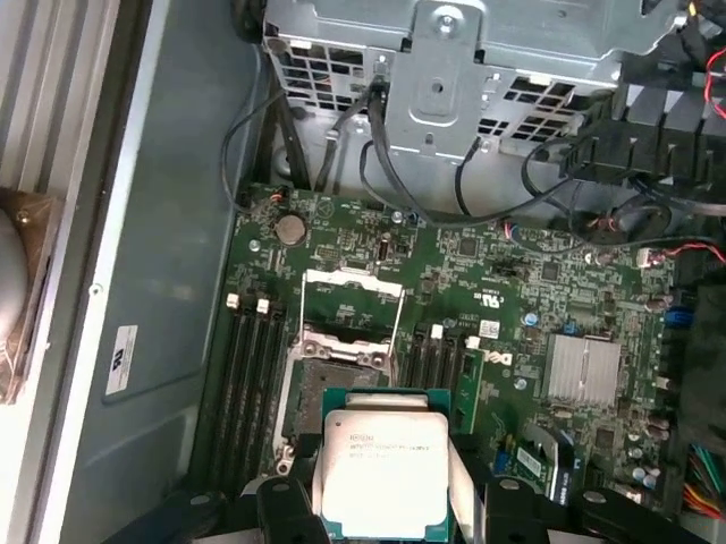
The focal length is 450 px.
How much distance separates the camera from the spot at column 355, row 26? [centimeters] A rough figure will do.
24 cm
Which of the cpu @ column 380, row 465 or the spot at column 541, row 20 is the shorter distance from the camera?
the cpu @ column 380, row 465
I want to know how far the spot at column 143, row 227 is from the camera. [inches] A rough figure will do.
8 in
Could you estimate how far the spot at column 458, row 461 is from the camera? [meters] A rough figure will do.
0.14 m
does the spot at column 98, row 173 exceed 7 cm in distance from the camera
yes
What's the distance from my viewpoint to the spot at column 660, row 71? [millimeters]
234 mm
